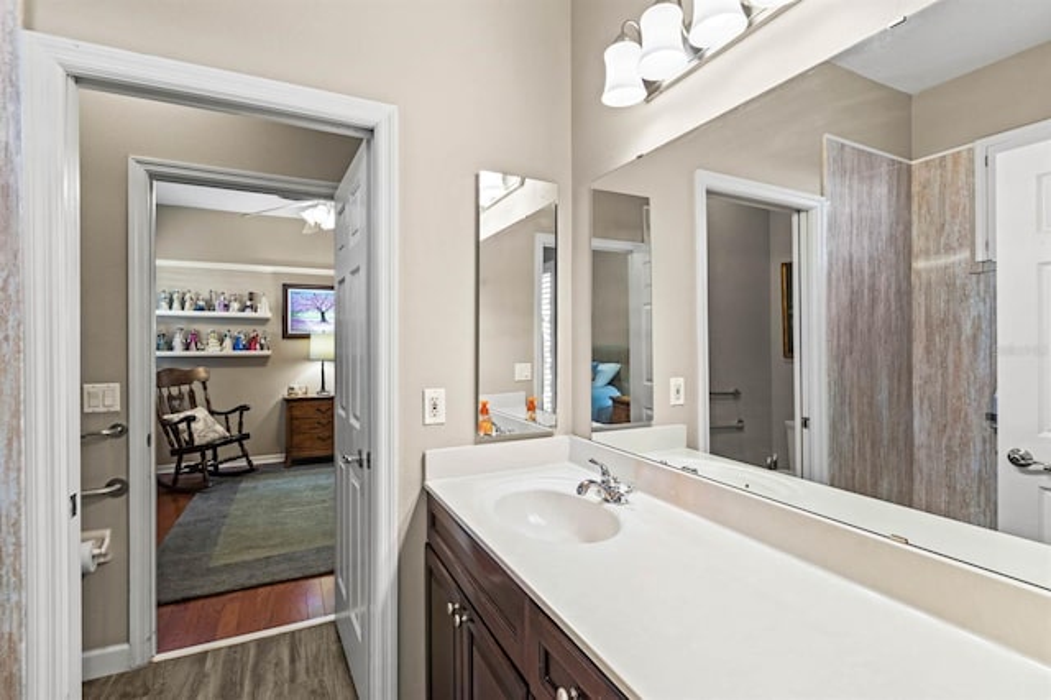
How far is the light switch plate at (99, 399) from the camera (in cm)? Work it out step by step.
Opposite edges: (82, 397), (121, 397)
Actual span ≈ 15.4 cm
Span in pixels = 121 - 82 = 39 px
Focal length ≈ 500 px
Distance = focal length × actual span / span in pixels = 500 × 15.4 / 39 = 197.4 cm
